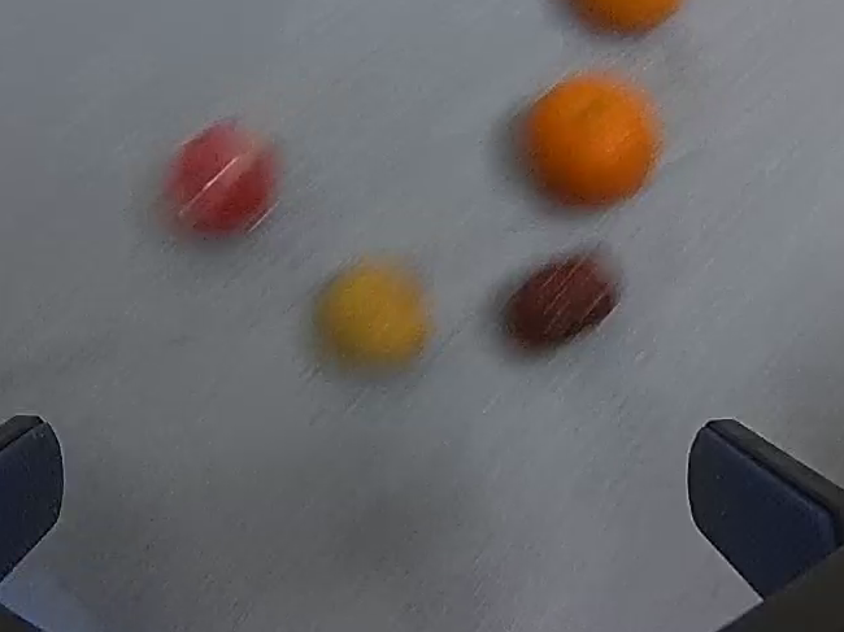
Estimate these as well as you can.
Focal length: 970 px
To look directly at the dark red fruit at (557, 301), should a person facing the camera head-on turn right or left? left
If the dark red fruit at (557, 301) and the yellow fruit at (372, 316) traded places in a tray, with the yellow fruit at (372, 316) moving to where the dark red fruit at (557, 301) is, which way in the image would the yellow fruit at (372, 316) move, left or right? right
From the camera's view, to catch the bright red fruit at (221, 178) before it topples sideways into the yellow fruit at (372, 316), put the support on its left or right side? right
